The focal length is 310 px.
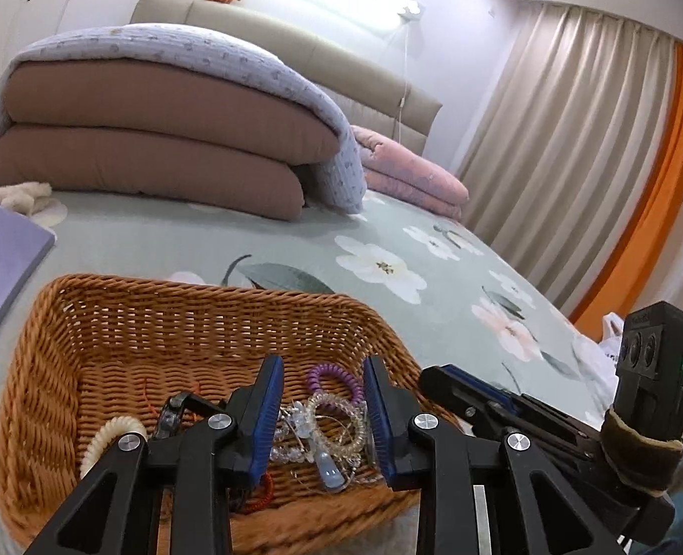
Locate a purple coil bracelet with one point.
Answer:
(328,374)

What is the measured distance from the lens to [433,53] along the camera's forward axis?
5.249 ft

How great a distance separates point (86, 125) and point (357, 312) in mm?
472

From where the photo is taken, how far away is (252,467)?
65 mm

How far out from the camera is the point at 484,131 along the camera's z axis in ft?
6.327

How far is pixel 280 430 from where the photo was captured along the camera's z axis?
185 millimetres

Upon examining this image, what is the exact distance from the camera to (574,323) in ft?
4.367

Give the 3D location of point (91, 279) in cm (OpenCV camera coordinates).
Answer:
(-17.2, 0.1, 16.2)

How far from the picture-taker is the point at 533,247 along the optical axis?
158.1 cm

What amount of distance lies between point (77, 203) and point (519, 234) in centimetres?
201.2

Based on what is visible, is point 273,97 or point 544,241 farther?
point 544,241

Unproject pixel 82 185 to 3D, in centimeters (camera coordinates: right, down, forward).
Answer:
(-38.8, -14.2, 32.8)

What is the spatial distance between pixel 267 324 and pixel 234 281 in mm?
118

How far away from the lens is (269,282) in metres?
0.367

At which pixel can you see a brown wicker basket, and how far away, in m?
[98, 300], 0.166 m

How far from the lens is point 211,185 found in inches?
17.62

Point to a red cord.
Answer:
(260, 493)

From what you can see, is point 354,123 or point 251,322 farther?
point 354,123

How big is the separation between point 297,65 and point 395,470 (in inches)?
64.40

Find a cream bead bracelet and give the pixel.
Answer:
(105, 440)
